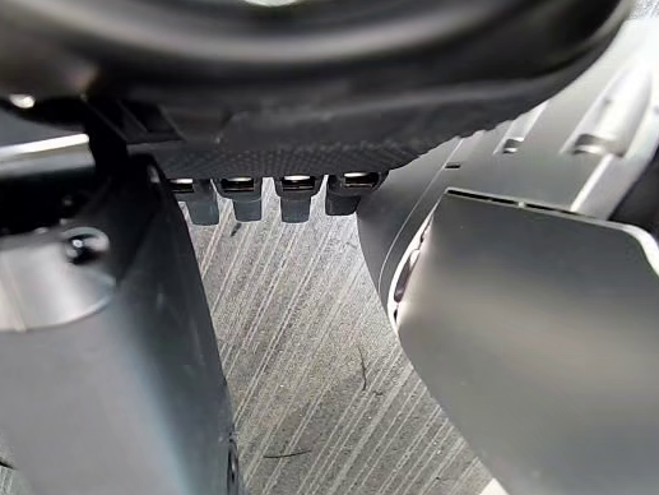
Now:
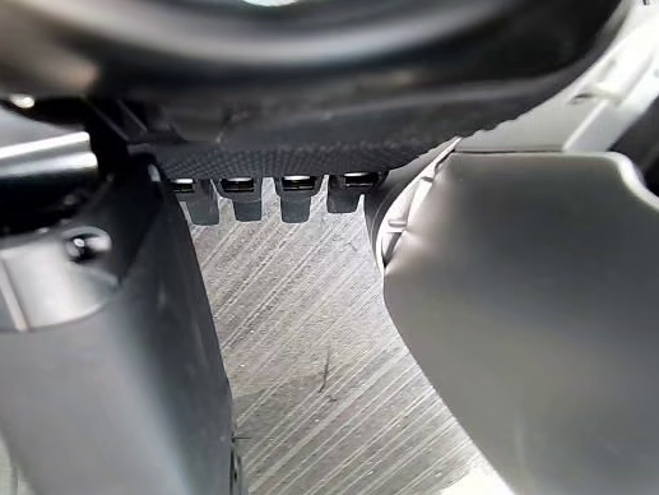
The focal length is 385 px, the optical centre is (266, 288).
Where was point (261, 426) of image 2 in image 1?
[318, 437]
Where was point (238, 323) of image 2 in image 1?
[266, 348]
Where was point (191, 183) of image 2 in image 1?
on the gripper
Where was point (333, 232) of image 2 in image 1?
[329, 236]
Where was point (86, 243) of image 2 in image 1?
on the gripper
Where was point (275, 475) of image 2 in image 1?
[346, 478]
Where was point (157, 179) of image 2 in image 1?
on the gripper
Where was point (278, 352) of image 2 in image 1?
[312, 364]
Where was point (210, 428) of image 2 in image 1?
on the gripper
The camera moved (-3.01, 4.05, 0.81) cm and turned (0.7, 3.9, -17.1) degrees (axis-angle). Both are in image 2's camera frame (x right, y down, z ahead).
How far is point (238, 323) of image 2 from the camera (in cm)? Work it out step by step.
Same point in image 1: (266, 348)
Lens distortion: small
With the camera's turn undone = (266, 348) rotated by (-0.7, -3.9, 17.1) degrees = (222, 346)
Disparity in y = 346 - 323 = 23 px
Pixels from centre = 346 - 288 = 58 px
Depth = (focal length * move down - pixels from centre * move ahead) / disparity = (385 * 4.05 - 58 * 0.81) / 23 = (1559.25 - 46.98) / 23 = 1512.27 / 23 = 65.8 cm
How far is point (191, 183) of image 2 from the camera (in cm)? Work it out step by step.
Same point in image 1: it moves with the camera, so can't triangulate
Estimated depth: about 9.5 cm
